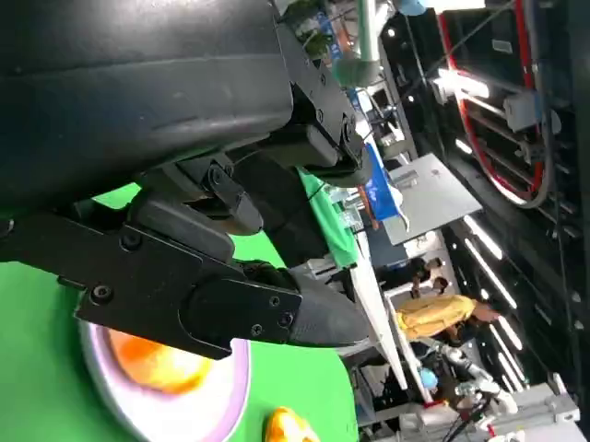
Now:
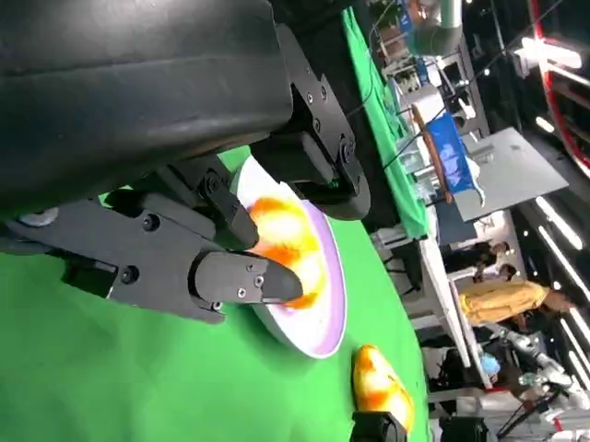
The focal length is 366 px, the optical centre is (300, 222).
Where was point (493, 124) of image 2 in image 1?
[420, 146]
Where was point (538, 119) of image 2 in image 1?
[457, 141]
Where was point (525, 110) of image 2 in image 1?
[446, 133]
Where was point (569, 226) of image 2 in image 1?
[490, 238]
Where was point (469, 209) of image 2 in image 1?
[398, 232]
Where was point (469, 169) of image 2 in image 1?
[392, 197]
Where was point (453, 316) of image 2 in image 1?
[387, 340]
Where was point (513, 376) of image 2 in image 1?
[450, 387]
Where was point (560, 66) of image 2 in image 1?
[472, 95]
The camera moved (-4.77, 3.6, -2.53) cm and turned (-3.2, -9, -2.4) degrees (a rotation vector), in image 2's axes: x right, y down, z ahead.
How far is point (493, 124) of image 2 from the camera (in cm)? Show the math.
In image 1: (420, 146)
Lens distortion: small
Without the rotation = (420, 146) rotated by (3.2, 9, 2.4) degrees = (494, 125)
Disparity in x = 494 - 493 = 1 px, too small to triangulate
Depth by eye ≈ 611.6 cm
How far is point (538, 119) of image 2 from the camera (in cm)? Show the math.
In image 1: (457, 141)
Lens distortion: small
Without the rotation = (457, 141) rotated by (3.2, 9, 2.4) degrees = (538, 120)
Disparity in y = 120 - 119 = 1 px, too small to triangulate
Depth by eye ≈ 585.7 cm
